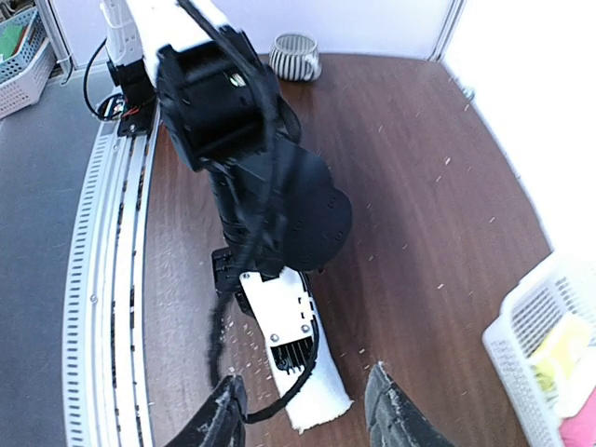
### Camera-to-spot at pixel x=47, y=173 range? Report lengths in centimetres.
45.1 centimeters

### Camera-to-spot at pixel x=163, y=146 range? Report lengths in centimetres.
50.3 centimeters

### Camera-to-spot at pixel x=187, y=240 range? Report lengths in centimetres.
42.3 centimeters

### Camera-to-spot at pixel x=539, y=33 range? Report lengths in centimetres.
43.6 centimeters

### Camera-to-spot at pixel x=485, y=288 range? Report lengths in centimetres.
42.7 centimeters

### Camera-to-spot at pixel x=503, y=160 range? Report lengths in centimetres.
57.5 centimeters

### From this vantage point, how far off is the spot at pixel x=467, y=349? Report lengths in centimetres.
37.8 centimeters

